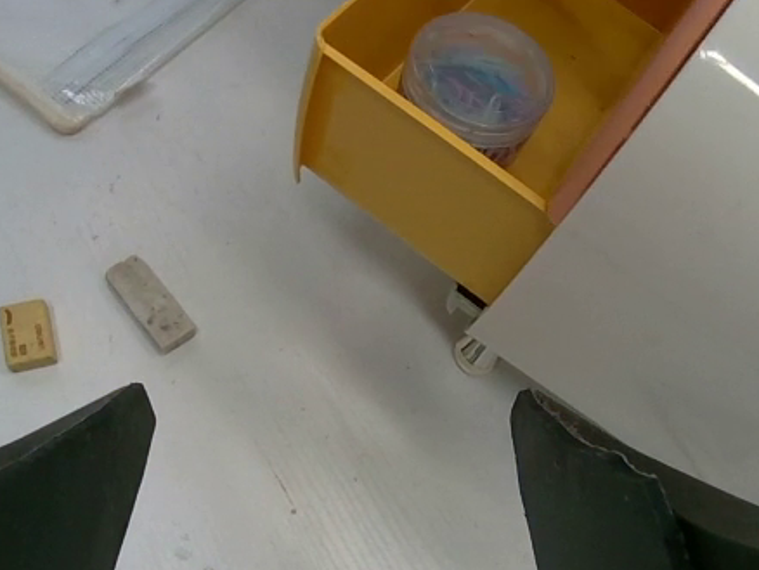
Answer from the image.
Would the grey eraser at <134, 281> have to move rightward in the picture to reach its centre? yes
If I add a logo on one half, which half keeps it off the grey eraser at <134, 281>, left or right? right
